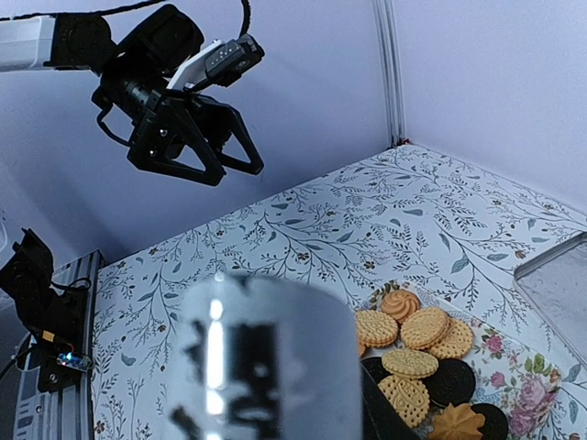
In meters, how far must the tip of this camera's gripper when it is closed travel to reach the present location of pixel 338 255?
0.315

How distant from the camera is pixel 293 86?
588 millimetres

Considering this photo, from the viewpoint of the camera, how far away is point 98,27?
23.8 cm

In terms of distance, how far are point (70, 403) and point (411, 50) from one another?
84.7 centimetres

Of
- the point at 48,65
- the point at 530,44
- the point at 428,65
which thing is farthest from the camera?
the point at 428,65

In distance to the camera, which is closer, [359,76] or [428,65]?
[428,65]

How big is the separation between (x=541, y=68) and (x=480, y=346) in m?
0.434

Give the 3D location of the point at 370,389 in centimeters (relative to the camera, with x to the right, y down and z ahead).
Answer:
(2.0, 4.6, 7.4)

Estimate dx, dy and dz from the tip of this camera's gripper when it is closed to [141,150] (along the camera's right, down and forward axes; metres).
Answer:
(-0.130, -0.109, 0.145)

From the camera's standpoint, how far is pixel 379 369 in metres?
0.236

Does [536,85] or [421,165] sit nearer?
[536,85]

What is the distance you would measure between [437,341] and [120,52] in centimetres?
42.8

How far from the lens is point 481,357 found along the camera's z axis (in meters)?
0.230

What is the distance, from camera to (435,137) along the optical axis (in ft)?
2.096

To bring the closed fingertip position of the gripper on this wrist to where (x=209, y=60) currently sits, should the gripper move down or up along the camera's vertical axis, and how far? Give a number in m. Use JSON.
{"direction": "up", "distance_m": 0.198}

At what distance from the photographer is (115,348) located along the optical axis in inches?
12.67

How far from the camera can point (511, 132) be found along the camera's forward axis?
0.457m

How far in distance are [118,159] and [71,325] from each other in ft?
0.985

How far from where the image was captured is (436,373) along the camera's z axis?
8.62 inches

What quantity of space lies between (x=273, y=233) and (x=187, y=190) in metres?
0.219

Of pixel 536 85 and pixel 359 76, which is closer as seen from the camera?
pixel 536 85

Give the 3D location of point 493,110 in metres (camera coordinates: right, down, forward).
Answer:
(0.368, -0.199, 0.473)

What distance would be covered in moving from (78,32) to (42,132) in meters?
0.291

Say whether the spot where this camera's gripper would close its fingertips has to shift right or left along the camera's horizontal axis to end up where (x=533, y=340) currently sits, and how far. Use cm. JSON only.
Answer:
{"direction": "right", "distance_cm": 23.3}

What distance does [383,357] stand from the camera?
23.2 centimetres

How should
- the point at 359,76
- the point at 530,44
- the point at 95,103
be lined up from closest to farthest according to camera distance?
1. the point at 95,103
2. the point at 530,44
3. the point at 359,76

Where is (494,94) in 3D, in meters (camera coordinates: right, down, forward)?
(0.362, -0.223, 0.455)
